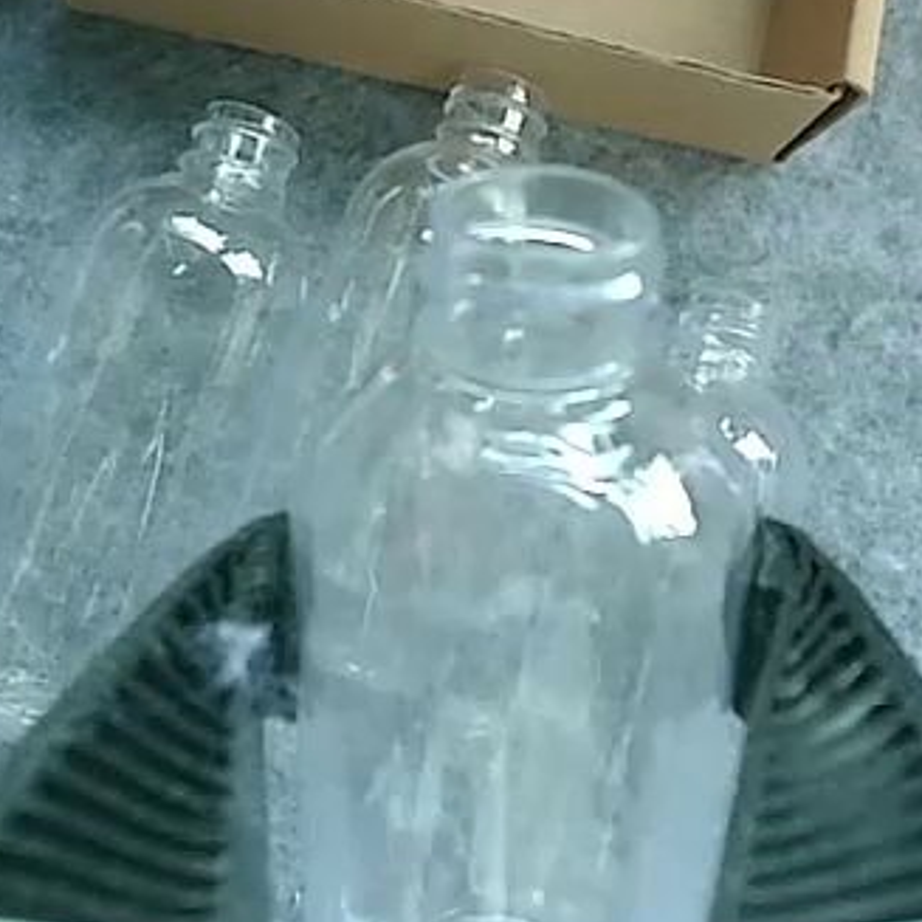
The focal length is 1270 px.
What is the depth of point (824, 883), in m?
0.084
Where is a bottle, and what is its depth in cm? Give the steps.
Pixel: (111, 477)
Edge pixels: (22, 379), (243, 479)
Size in the image = √((243 − 22)² + (479 − 379)²) = 243 px
Physical size ≈ 4.4 cm
Distance = focal length × physical size / size in the image = 1270 × 4.4 / 243 = 23.0 cm
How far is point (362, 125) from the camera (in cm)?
25.7
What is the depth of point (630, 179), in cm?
26.6
